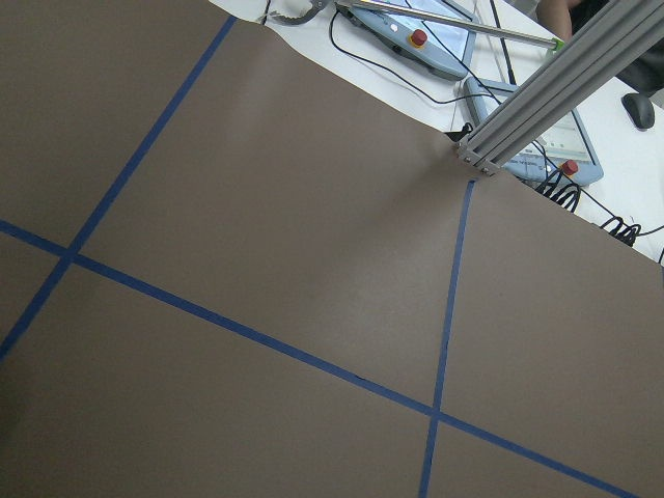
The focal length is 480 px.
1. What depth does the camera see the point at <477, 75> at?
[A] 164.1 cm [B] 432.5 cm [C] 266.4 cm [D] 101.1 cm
[D] 101.1 cm
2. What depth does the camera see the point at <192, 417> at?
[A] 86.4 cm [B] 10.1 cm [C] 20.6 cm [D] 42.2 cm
[D] 42.2 cm
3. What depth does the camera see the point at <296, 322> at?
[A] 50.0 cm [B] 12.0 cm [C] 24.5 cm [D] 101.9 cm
[A] 50.0 cm
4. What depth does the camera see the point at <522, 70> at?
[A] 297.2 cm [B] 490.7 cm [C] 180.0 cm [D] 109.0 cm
[D] 109.0 cm
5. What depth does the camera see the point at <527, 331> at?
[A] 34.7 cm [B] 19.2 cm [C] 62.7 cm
[C] 62.7 cm
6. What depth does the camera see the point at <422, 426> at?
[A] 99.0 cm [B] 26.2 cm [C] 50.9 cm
[C] 50.9 cm
